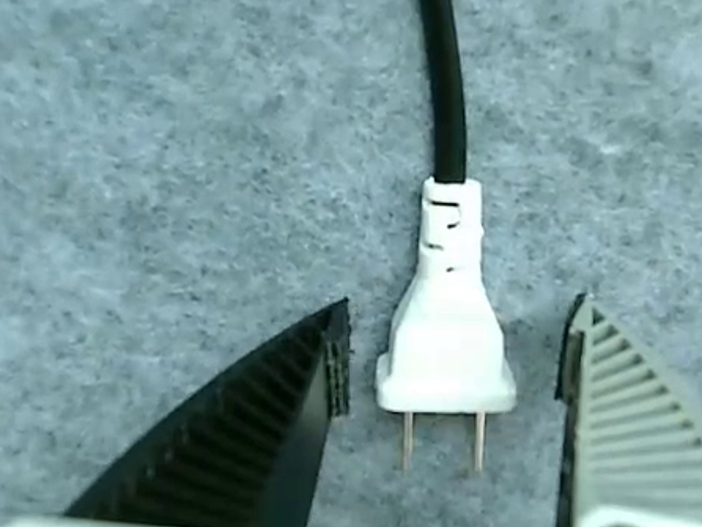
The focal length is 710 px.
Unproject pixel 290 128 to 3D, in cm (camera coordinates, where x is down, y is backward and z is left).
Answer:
(-2.2, -11.5, 1.0)

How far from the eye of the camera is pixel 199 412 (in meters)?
0.101

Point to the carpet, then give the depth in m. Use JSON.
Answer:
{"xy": [118, 82], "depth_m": 0.113}

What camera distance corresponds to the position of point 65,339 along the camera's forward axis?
133 millimetres

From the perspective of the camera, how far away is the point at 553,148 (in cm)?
11.4

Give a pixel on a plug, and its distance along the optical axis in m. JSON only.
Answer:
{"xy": [446, 346], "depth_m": 0.120}

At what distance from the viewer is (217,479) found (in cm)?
9.1

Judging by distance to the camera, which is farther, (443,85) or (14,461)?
(14,461)

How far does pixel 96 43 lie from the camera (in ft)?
0.364

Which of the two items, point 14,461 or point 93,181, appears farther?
point 14,461

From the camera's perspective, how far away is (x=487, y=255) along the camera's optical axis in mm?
122

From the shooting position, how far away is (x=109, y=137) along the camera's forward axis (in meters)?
0.117

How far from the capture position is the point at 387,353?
0.128 meters

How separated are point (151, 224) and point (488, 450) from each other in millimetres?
76

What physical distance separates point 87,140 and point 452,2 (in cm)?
6.3

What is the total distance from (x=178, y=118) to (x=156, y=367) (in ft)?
0.155

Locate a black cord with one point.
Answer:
(433, 2)

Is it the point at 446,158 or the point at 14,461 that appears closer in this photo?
the point at 446,158

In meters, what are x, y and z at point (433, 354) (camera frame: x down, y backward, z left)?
(0.015, -0.121, -0.014)

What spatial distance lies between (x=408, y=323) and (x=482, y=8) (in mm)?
52
